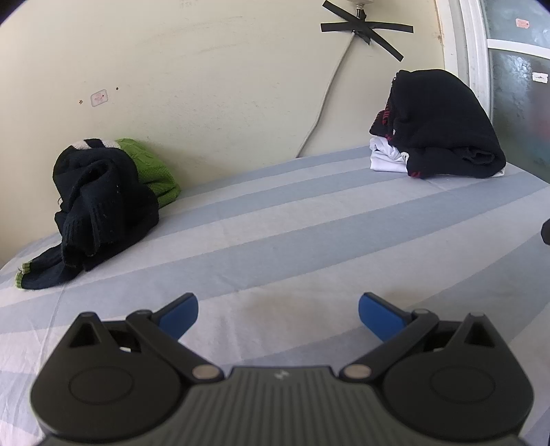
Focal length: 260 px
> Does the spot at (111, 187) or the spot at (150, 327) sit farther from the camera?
I think the spot at (111, 187).
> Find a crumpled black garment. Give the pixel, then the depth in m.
(99, 201), 0.249 metres
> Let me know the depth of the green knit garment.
The camera is 0.365 metres from the green knit garment.
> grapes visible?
No.
